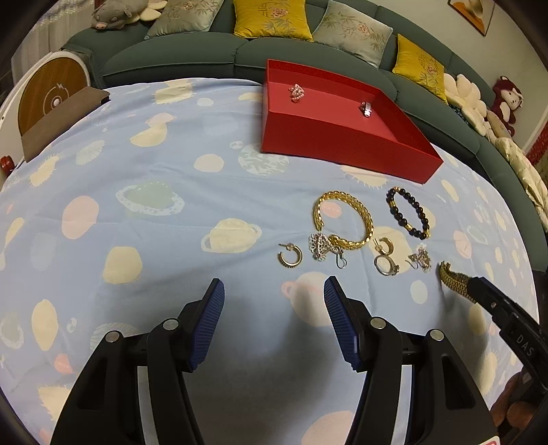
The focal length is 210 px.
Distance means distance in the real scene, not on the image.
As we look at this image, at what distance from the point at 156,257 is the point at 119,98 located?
1.113 feet

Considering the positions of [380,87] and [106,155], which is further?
[380,87]

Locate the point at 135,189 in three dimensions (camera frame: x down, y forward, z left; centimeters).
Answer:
(-3.8, 16.4, 13.0)

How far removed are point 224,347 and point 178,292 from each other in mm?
47

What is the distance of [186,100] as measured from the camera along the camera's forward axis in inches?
10.07

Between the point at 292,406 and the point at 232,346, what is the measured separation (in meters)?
0.06

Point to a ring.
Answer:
[384, 265]

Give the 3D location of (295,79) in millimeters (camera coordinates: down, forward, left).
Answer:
(-286, 328, -38)

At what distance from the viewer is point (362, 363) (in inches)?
2.45

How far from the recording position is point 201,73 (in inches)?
25.97

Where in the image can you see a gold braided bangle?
(343,222)

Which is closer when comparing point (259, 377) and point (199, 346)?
point (199, 346)

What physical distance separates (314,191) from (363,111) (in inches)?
10.67

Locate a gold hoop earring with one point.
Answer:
(289, 257)

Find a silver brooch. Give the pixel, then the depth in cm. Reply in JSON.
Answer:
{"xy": [320, 246], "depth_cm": 16.7}

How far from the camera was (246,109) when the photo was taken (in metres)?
0.26

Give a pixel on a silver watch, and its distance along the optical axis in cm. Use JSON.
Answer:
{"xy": [366, 109], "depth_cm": 32.5}

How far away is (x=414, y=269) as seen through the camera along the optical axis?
0.563 feet

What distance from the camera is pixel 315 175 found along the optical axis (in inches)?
8.23

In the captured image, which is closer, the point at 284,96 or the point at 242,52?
the point at 284,96

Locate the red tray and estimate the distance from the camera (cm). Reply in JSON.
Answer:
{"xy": [338, 145], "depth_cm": 20.4}

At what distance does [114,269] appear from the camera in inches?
4.84

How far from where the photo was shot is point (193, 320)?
0.256ft
